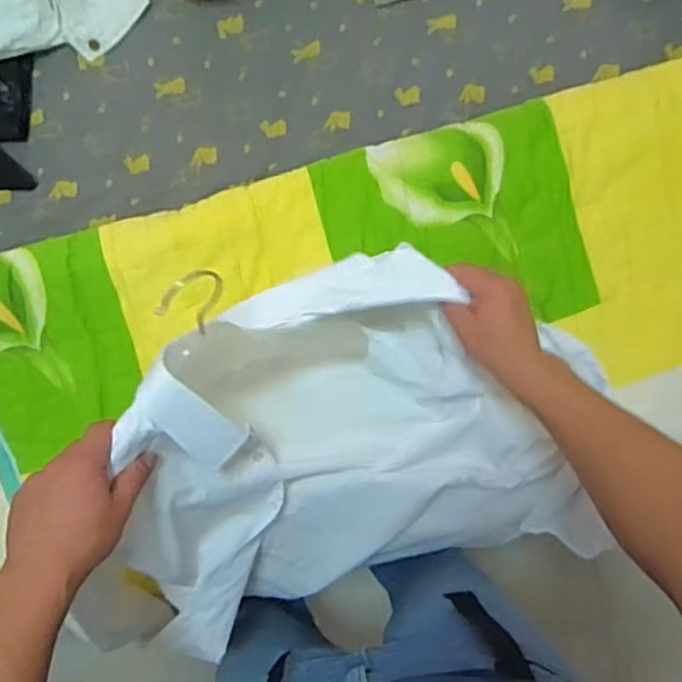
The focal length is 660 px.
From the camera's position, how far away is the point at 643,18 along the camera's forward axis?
898mm

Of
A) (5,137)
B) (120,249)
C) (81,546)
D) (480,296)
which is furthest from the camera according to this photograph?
(5,137)

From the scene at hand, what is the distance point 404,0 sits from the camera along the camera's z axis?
2.906ft

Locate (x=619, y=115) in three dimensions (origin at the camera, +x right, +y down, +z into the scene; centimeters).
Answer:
(35.1, -28.3, 81.2)

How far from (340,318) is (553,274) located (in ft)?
0.873

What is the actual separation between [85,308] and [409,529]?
1.543ft

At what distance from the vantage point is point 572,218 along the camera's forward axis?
31.90 inches

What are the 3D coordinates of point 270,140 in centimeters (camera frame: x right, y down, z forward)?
(-9.2, -26.8, 89.6)

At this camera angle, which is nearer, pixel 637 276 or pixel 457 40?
pixel 637 276

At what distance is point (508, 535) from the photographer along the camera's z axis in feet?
2.686

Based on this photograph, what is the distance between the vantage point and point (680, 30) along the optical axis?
0.901 m

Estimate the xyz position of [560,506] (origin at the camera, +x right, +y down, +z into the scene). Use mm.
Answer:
(267, 202, 777)

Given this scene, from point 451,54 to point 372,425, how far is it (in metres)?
0.517

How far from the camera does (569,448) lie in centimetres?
52.9

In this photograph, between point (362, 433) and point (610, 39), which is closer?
point (362, 433)

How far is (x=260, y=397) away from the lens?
2.601 feet

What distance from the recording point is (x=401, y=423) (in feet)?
2.581

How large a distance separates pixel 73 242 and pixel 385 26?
49.3 cm

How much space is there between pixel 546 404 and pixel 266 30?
2.110 ft

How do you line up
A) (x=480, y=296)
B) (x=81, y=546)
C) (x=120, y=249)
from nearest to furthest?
1. (x=81, y=546)
2. (x=480, y=296)
3. (x=120, y=249)

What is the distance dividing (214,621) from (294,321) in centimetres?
36.2

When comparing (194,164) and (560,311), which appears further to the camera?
(194,164)

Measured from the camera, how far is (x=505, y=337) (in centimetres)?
58.0
